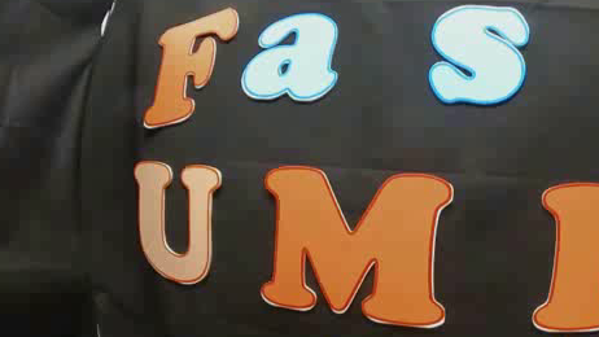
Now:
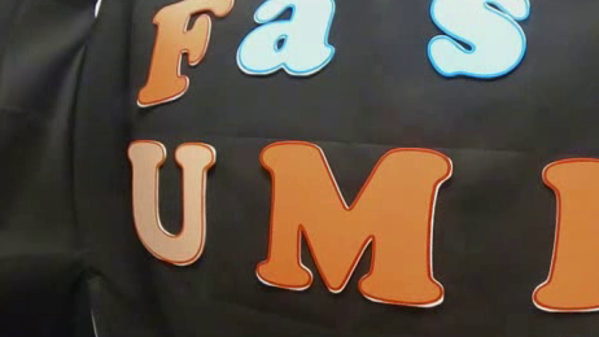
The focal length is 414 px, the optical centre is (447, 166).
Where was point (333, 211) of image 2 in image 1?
[337, 235]
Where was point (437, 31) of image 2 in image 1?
[438, 57]
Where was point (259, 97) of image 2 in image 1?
[264, 122]
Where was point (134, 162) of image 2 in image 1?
[140, 183]
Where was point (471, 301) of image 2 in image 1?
[471, 322]
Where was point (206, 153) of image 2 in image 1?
[212, 176]
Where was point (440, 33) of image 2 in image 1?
[441, 59]
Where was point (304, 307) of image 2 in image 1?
[307, 327]
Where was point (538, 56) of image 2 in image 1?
[537, 81]
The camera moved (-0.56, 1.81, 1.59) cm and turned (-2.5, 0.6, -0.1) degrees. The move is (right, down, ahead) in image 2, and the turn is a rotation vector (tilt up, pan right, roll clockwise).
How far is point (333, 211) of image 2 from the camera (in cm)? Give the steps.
Match in image 1: (337, 235)
Lens distortion: too large to triangulate
Depth ~ 71.9 cm
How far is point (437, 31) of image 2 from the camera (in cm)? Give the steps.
Match in image 1: (438, 57)
Lens distortion: too large to triangulate
Depth ~ 74.4 cm
